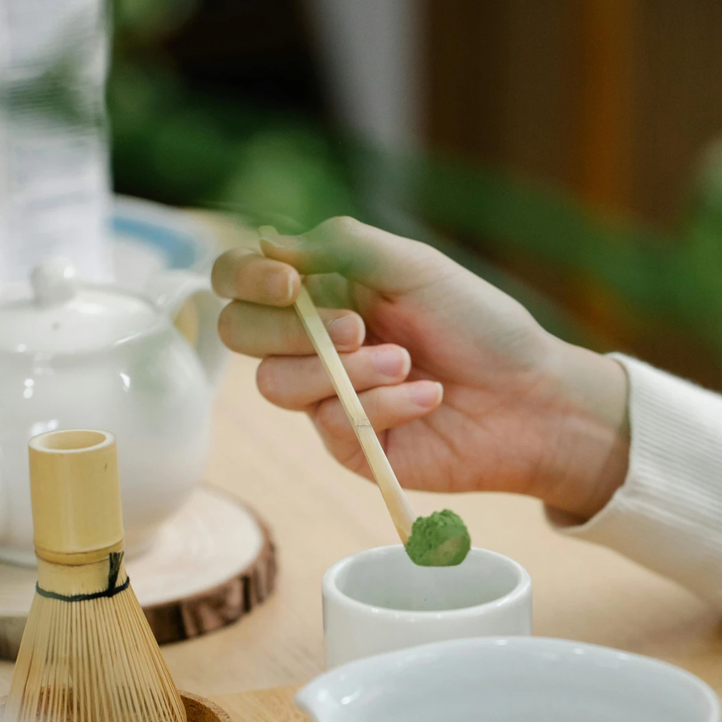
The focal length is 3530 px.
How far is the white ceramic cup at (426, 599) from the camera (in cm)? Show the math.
Edge pixels: (323, 612), (530, 578)
Actual span: about 6.8 cm
Apparent span = sqrt((530 - 323)^2 + (612 - 578)^2) = 210 px
Depth = focal length * actual span / apparent span = 3530 * 6.8 / 210 = 114.3 cm
